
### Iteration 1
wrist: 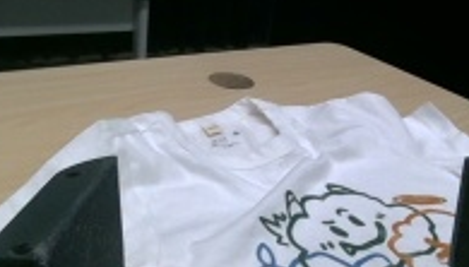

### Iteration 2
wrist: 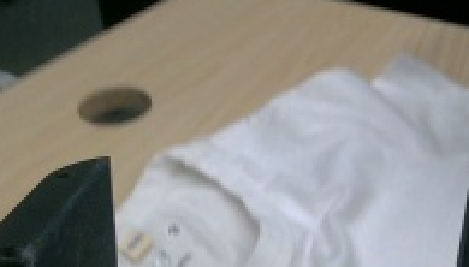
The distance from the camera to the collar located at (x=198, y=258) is 9.6 inches.
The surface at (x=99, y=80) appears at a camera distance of 15.1 inches.
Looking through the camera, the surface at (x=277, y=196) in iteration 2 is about 10.7 inches away.
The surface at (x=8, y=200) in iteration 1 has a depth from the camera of 12.3 inches.
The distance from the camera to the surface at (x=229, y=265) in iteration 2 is 9.5 inches.
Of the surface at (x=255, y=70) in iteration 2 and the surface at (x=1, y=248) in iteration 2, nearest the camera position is the surface at (x=1, y=248) in iteration 2.
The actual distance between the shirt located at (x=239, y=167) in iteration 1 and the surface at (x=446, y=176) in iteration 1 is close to 6.8 inches.
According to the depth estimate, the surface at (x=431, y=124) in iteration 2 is 13.0 inches from the camera.
